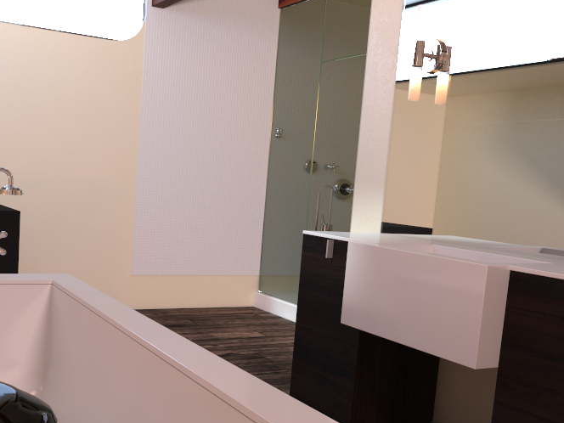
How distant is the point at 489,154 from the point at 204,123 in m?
3.59

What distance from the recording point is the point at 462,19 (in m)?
2.66

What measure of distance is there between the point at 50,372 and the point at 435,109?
5.24ft

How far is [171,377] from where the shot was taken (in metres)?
1.48

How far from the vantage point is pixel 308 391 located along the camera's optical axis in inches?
107

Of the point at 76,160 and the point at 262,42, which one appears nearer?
the point at 76,160

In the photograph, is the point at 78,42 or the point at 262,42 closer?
the point at 78,42

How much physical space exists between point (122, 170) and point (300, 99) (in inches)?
55.3

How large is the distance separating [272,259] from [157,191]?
3.40ft

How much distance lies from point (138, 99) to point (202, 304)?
1.63 metres

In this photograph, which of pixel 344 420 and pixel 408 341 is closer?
pixel 408 341

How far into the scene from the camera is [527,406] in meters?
1.82

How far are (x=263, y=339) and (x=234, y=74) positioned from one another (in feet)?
7.10

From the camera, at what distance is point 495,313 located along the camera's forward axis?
1880 millimetres

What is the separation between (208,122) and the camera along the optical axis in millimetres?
5818

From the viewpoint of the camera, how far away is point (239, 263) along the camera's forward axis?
603 centimetres

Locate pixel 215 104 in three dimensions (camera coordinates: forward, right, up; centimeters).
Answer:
(584, -51, 81)

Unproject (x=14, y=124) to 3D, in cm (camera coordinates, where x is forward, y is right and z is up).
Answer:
(515, -178, 58)

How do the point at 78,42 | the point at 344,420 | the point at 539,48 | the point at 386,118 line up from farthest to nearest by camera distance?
the point at 78,42 → the point at 386,118 → the point at 344,420 → the point at 539,48

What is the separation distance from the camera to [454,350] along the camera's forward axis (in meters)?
1.94

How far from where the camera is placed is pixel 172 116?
5.68 m

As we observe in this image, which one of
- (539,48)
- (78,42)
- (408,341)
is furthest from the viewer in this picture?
(78,42)

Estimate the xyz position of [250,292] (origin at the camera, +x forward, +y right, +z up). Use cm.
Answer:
(611, -25, -66)
